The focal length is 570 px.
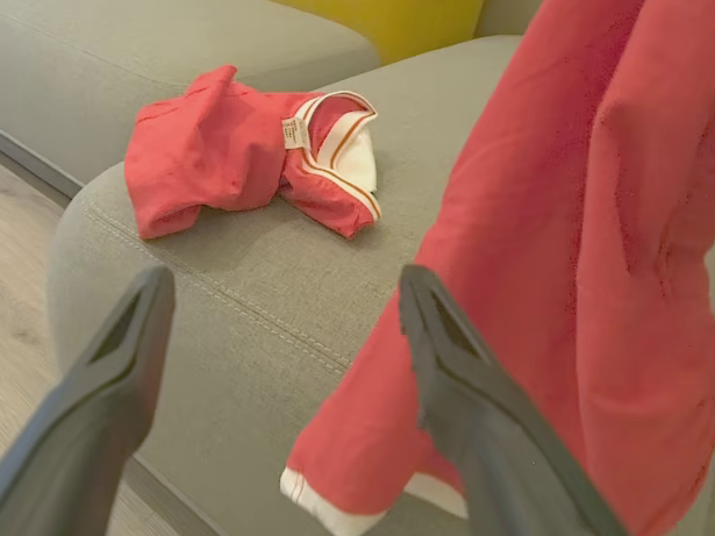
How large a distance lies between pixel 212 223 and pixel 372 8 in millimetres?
834

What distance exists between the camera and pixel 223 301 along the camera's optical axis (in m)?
0.418

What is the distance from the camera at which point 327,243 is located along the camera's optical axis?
0.443 m

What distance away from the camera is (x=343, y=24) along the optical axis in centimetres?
115.8

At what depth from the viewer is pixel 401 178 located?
53.0cm

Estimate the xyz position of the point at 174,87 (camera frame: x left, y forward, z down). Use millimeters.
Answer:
(252, 741, -248)

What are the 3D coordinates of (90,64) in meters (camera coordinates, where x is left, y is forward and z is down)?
(0.413, 0.812, -0.314)

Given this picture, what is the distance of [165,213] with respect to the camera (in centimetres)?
42.3

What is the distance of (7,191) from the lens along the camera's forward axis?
41.53 inches

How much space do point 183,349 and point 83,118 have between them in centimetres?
58.4

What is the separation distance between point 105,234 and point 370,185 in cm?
23.3

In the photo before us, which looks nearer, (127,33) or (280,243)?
(280,243)

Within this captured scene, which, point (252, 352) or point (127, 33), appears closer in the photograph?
point (252, 352)

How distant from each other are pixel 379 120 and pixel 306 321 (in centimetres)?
33.0

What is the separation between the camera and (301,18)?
1.100 metres

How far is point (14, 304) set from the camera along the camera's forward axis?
825 millimetres

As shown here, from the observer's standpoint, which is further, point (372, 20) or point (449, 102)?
point (372, 20)
